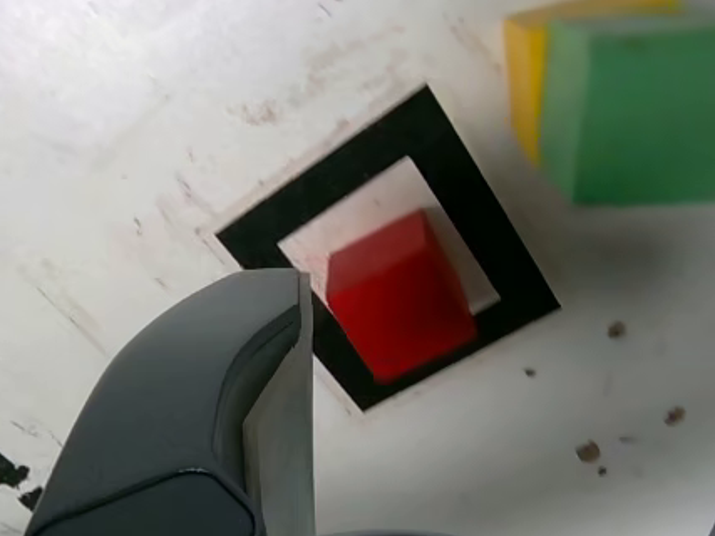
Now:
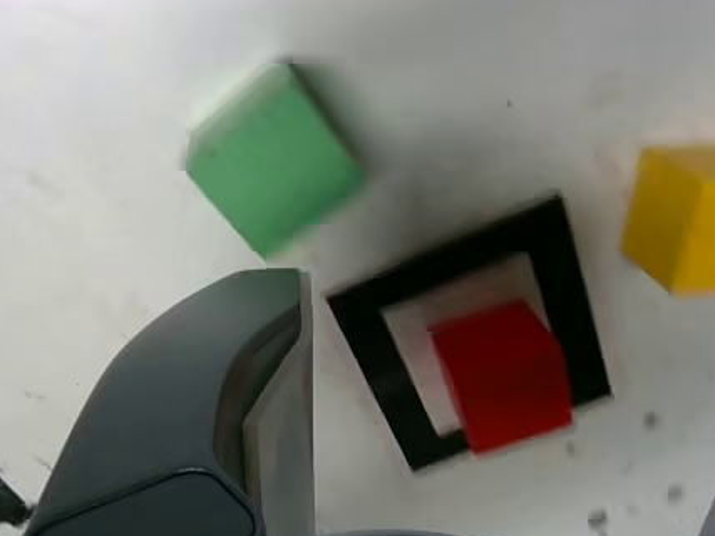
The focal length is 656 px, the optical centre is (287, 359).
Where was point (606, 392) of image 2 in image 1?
[555, 305]
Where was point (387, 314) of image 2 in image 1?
[285, 245]
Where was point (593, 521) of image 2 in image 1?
[583, 453]
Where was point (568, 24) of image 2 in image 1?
out of view
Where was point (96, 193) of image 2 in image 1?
out of view
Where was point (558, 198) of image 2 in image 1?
[426, 89]
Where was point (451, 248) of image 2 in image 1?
[327, 165]
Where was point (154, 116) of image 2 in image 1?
[13, 83]
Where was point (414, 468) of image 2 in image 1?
[363, 409]
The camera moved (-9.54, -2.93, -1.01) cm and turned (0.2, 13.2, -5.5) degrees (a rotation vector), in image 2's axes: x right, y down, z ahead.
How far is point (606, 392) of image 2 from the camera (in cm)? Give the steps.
In image 1: (555, 305)
Lens distortion: small
With the camera's turn undone = (555, 305) rotated by (-0.2, -13.2, 5.5) degrees = (395, 328)
Disparity in x = 395 − 606 = -211 px
Pixels from centre = 395 − 287 = 108 px
Depth = (focal length × move right − pixels from centre × move ahead) / disparity = (656 × (-9.54) − 108 × (-1.01)) / (-211) = (-6258.24 − (-109.08)) / (-211) = -6149.16 / (-211) = 29.1 cm
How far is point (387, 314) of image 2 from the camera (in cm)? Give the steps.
In image 1: (285, 245)
Lens distortion: small
With the camera's turn undone = (285, 245) rotated by (-0.2, -13.2, 5.5) degrees = (143, 237)
Disparity in x = 143 − 387 = -244 px
Pixels from centre = 143 − 287 = -144 px
Depth = (focal length × move right − pixels from centre × move ahead) / disparity = (656 × (-9.54) − (-144) × (-1.01)) / (-244) = (-6258.24 − 145.44) / (-244) = -6403.68 / (-244) = 26.2 cm
